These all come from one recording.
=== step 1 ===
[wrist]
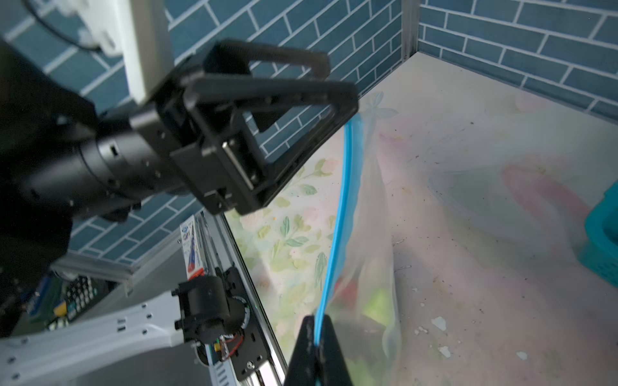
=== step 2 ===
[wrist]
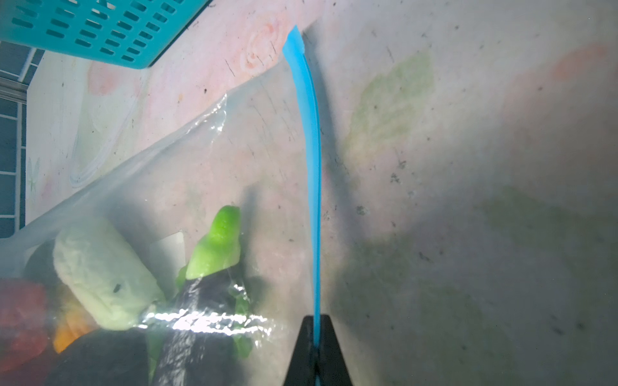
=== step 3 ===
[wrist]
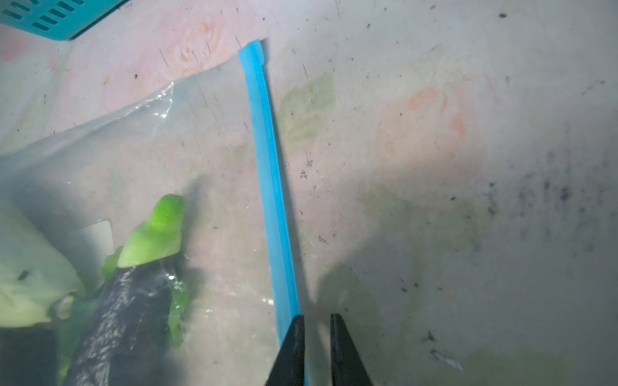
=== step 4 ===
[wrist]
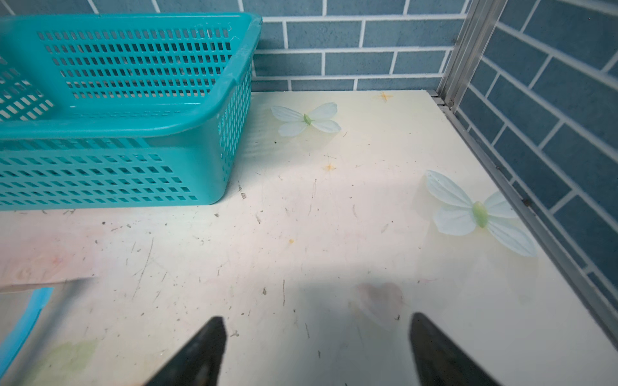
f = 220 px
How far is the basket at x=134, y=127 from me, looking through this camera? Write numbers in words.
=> five inches
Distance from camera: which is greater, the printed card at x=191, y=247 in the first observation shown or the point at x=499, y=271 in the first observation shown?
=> the printed card at x=191, y=247 in the first observation shown
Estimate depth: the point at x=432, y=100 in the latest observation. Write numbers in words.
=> fourteen inches
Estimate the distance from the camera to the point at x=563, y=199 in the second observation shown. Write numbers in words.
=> three inches
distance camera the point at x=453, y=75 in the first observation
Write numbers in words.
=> twenty-two inches
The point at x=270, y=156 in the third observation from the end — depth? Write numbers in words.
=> five inches
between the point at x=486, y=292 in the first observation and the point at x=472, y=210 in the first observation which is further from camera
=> the point at x=472, y=210 in the first observation
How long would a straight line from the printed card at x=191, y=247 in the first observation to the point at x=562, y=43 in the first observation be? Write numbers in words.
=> thirty-five inches
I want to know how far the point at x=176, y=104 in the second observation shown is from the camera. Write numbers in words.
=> seven inches
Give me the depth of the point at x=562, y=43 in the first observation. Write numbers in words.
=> sixteen inches
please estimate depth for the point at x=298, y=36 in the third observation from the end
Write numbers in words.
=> five inches
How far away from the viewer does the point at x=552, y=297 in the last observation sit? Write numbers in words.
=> seven inches
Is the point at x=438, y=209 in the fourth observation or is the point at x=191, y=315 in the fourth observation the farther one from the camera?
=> the point at x=438, y=209 in the fourth observation
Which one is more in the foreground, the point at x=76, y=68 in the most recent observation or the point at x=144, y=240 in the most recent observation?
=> the point at x=144, y=240 in the most recent observation
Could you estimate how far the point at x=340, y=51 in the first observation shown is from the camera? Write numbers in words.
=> twenty-two inches
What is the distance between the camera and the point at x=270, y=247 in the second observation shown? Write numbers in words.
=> five inches
